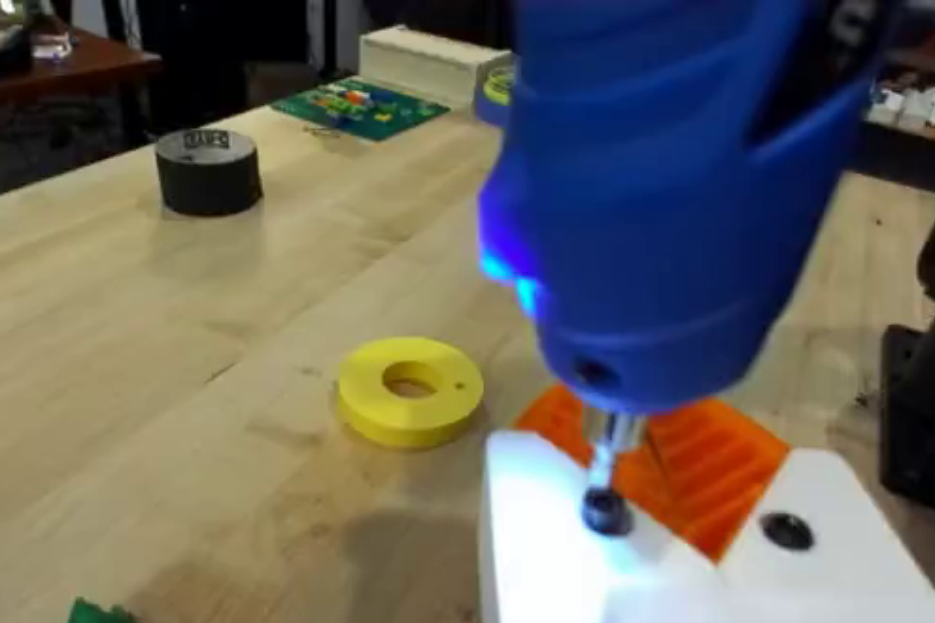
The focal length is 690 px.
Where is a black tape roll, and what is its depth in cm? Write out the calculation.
Position in the image: (206, 159)
Edge pixels: (161, 179), (258, 165)
Size in pixels = √((258 - 161)² + (179 - 165)²) = 98 px
Actual size ≈ 8.1 cm
Depth = focal length · actual size / size in pixels = 690 · 8.1 / 98 = 57.0 cm
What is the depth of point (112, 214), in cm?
58.4
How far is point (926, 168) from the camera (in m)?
1.675
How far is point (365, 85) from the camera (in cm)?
92.7
